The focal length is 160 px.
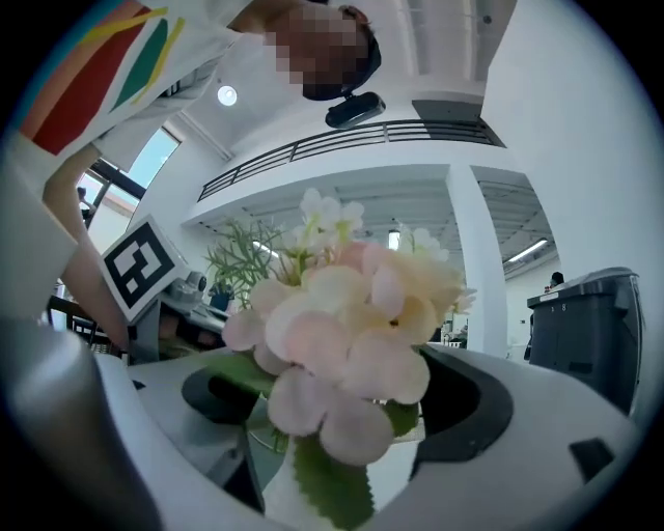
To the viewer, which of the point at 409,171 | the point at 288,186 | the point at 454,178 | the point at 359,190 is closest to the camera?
the point at 454,178

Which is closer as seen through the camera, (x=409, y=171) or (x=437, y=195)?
(x=409, y=171)

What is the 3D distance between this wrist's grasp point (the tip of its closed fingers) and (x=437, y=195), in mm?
2584

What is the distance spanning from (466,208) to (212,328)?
1609 mm

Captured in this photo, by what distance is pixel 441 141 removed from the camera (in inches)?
51.90

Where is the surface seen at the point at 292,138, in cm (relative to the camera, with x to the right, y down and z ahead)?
(-91.2, -271.9, 273.4)

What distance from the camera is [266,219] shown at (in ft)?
10.120

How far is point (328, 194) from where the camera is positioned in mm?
2059

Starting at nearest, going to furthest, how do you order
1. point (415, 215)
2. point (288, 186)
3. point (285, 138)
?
point (288, 186) < point (415, 215) < point (285, 138)

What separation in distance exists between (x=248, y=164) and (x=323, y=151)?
73.95 inches

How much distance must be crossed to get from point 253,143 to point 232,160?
814mm

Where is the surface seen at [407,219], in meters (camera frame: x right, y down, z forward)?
(1.293, -0.842, 2.609)

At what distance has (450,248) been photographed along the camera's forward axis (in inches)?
130.90

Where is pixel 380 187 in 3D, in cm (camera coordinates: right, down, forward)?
(63.0, -110.4, 201.2)

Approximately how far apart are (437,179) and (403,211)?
2.583ft

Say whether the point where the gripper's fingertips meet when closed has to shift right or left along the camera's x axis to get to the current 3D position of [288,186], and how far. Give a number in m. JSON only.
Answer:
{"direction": "left", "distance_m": 0.581}

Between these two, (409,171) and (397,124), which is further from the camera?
(397,124)

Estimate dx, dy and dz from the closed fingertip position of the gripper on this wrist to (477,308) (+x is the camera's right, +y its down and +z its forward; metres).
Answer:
(1.019, 0.247, 0.760)

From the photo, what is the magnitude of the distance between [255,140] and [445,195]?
4.492 meters

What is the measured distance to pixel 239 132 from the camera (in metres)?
3.139

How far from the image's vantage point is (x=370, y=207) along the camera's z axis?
8.110ft

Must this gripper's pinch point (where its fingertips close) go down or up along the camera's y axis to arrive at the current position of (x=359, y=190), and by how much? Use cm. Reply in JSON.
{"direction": "up", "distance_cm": 115.1}

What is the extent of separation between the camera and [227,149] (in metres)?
3.480

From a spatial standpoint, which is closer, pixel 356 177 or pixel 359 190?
pixel 356 177

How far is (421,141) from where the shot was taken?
1.399m

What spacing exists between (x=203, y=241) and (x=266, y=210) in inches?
90.13

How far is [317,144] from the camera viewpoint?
2.196m
